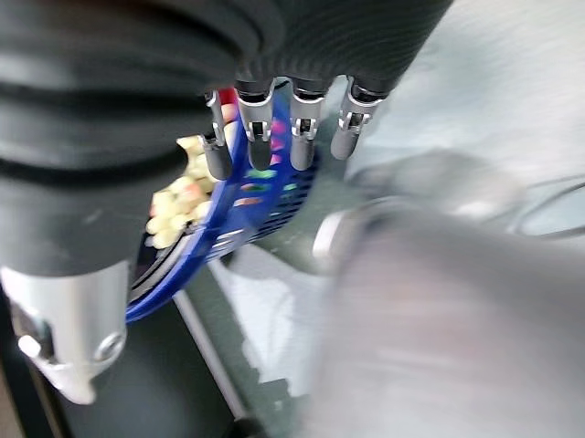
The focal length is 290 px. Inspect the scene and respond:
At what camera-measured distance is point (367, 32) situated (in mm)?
64

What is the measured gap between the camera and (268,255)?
0.616 m

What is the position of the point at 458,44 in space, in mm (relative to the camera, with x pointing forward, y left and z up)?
(430, -268, 280)

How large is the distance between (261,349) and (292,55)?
2.155ft

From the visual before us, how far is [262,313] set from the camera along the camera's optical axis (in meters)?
0.643

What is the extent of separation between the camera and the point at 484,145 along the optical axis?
429mm

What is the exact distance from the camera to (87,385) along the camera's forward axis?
0.211 ft

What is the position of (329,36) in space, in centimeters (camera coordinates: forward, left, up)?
(6.4, -1.1, 4.3)

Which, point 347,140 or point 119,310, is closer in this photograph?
point 119,310

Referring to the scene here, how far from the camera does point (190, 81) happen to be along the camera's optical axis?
0.165 feet

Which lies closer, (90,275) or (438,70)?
(90,275)

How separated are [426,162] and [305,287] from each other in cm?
31.0

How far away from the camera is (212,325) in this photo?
703 mm

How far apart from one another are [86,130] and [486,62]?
55.1 centimetres

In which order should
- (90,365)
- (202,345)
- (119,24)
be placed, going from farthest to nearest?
(202,345)
(90,365)
(119,24)

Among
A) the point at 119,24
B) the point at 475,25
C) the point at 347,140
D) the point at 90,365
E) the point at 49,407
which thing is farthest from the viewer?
the point at 475,25

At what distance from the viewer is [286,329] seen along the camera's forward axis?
2.024 feet

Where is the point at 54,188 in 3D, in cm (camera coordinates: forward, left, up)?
(4.3, 3.3, 0.7)

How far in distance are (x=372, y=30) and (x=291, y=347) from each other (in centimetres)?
61.9

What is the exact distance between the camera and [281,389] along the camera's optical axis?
0.627 metres

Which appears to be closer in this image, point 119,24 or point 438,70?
point 119,24

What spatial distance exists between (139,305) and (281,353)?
18.26 inches

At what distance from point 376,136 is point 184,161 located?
48.6cm
